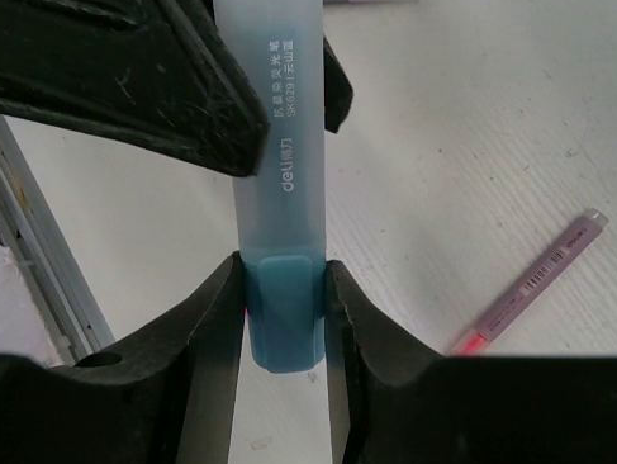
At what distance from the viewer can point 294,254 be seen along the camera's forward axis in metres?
0.130

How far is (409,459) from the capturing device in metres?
0.044

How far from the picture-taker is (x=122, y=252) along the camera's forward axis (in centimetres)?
32.1

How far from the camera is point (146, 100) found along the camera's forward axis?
10.0cm

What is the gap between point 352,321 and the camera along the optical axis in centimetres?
9.5

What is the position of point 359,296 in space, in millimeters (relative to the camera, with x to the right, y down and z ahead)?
(11, 14, 112)

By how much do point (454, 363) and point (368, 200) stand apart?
0.790 feet

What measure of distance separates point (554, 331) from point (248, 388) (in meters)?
0.169

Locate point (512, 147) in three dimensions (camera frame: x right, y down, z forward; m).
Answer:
(0.103, -0.043, 0.249)

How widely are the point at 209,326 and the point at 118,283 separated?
25.2 cm

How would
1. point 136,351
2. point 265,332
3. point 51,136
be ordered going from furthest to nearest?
point 51,136 > point 265,332 > point 136,351

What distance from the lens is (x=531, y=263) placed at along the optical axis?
0.808ft

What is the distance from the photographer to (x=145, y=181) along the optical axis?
31.5cm

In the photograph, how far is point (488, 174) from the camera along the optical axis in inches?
9.93

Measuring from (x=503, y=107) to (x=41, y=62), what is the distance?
0.712 feet

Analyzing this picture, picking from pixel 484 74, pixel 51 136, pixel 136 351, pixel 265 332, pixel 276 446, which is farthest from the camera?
pixel 51 136

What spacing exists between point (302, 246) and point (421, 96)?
0.539 feet

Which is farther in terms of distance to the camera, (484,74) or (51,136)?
(51,136)

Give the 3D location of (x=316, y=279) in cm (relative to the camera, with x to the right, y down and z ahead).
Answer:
(0.2, 1.3, 13.4)

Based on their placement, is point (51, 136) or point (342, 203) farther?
point (51, 136)

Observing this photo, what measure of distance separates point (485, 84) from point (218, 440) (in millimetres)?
222

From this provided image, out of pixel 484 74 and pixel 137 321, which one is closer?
pixel 484 74

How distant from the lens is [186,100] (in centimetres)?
9.8
